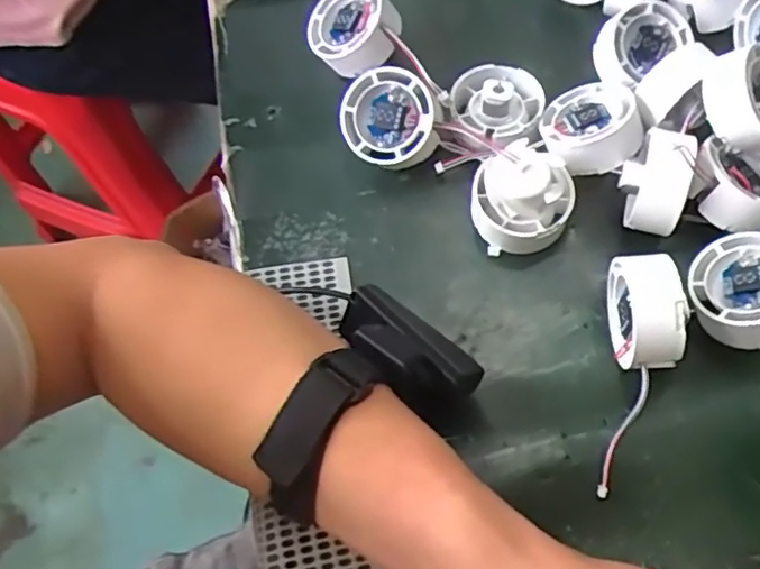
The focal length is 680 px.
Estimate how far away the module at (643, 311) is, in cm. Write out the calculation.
Endpoints: (648, 254), (648, 369)
True size ≈ 5.6 cm
Size in the image = 369 − 254 = 115 px
Depth = focal length × true size ÷ size in the image = 680 × 5.6 ÷ 115 = 33.1 cm
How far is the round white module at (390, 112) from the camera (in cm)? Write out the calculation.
Endpoints: (391, 65), (391, 170)
True size ≈ 6.1 cm
Size in the image = 170 − 65 = 105 px
Depth = focal length × true size ÷ size in the image = 680 × 6.1 ÷ 105 = 39.5 cm
